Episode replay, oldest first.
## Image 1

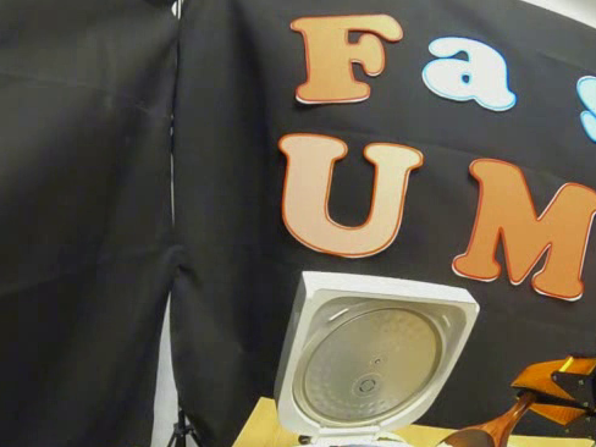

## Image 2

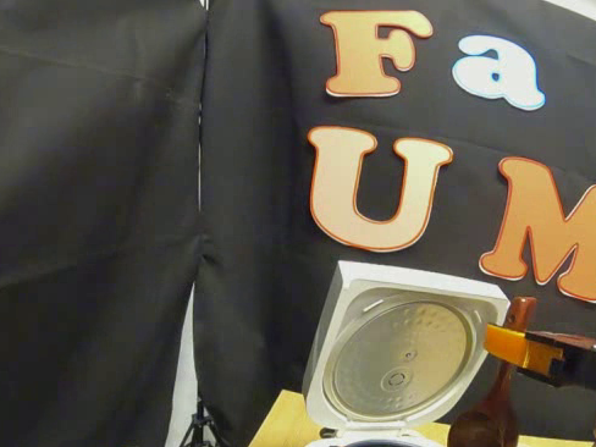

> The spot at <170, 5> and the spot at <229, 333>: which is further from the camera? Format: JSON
{"answer": "spot at <229, 333>"}
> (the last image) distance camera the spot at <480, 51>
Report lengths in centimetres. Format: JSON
{"answer_cm": 83.6}
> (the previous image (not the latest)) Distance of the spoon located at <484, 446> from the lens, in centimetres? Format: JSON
{"answer_cm": 30.0}
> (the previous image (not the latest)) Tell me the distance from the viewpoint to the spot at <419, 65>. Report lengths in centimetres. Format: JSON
{"answer_cm": 88.5}
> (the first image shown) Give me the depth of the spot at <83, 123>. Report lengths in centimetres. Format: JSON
{"answer_cm": 63.2}
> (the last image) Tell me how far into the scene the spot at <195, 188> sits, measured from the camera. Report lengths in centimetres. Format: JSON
{"answer_cm": 97.9}
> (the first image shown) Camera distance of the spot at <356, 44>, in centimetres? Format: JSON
{"answer_cm": 91.4}
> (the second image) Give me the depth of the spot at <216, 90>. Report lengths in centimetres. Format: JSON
{"answer_cm": 98.2}
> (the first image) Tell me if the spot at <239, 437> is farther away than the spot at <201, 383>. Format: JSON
{"answer": false}
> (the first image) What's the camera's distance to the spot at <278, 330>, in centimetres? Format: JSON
{"answer_cm": 98.5}
